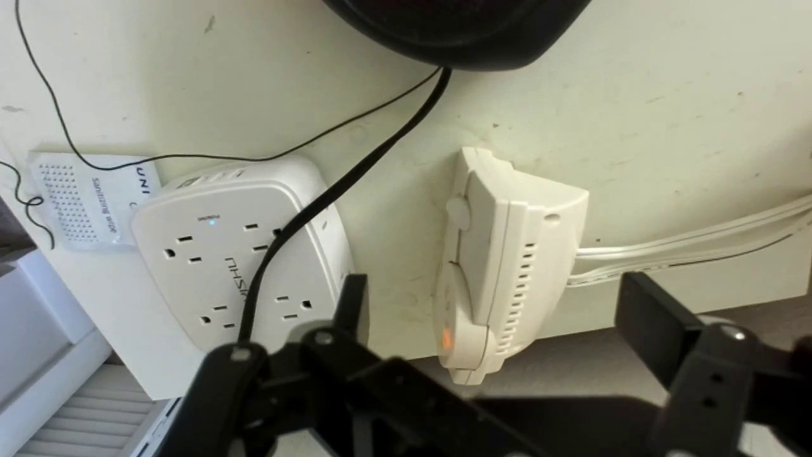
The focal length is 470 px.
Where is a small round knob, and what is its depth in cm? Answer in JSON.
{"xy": [458, 212], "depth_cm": 22.3}
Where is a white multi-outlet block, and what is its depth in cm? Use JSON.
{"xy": [254, 247], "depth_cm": 24.1}
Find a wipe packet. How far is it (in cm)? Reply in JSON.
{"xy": [85, 204], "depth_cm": 28.0}
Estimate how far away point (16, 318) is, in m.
1.10
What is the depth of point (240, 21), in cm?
22.8
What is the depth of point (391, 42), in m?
0.19
